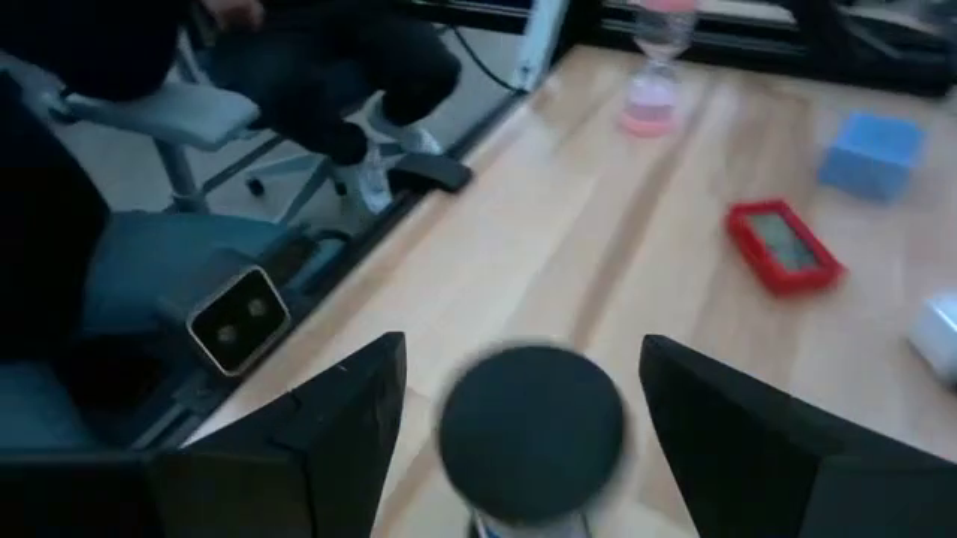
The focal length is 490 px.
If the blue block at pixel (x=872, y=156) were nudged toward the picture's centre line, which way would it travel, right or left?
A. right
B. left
B.

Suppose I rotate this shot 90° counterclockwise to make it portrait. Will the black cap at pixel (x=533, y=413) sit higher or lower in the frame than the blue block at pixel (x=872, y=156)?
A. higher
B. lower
B.

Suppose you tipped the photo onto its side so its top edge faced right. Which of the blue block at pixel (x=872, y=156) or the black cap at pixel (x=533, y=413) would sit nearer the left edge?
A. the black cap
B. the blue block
A.

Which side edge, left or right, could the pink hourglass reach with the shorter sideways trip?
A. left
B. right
B.

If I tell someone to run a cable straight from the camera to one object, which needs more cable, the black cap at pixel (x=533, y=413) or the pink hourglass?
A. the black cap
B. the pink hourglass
B.

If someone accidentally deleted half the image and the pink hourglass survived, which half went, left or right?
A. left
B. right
A.

